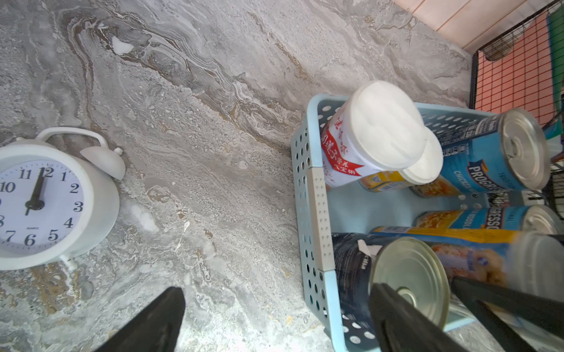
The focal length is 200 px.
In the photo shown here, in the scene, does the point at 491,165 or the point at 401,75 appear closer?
the point at 491,165

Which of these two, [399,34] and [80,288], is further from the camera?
[399,34]

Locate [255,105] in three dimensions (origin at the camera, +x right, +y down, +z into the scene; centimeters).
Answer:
(-2.8, -8.6, 24.9)

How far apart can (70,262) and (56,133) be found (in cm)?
11.6

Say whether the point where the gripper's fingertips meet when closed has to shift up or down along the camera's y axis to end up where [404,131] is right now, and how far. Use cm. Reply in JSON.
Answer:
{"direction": "up", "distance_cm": 8.2}

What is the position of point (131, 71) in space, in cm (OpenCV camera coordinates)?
(-15.9, -10.9, 21.4)

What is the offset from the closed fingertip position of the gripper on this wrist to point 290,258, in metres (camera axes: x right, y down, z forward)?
(0.015, 0.037, 0.134)

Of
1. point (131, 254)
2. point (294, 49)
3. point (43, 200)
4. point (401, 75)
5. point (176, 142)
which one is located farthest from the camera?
point (401, 75)

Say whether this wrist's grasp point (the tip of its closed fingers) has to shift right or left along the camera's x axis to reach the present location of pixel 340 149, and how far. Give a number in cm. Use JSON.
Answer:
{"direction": "right", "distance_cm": 4.9}

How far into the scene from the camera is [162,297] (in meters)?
0.082

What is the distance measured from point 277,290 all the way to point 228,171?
0.136 m

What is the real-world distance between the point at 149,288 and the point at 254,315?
10.6 centimetres

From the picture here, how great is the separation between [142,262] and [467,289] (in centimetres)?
27.6

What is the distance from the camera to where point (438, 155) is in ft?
0.701

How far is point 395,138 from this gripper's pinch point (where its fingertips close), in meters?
0.122

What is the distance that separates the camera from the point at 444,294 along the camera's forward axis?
149 mm

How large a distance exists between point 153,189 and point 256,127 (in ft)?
0.423

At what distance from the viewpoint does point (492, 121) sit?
21.2cm

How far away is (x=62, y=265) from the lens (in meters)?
0.171

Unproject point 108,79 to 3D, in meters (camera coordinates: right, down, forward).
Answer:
(-0.177, -0.098, 0.207)

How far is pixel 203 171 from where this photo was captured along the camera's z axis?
0.218 meters

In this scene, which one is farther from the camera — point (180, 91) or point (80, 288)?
point (180, 91)

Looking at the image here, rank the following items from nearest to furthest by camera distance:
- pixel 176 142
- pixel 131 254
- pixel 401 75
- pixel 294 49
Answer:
pixel 131 254, pixel 176 142, pixel 294 49, pixel 401 75

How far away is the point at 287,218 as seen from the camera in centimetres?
23.6

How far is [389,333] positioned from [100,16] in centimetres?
35.5

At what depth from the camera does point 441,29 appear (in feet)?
1.300

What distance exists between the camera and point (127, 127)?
204 mm
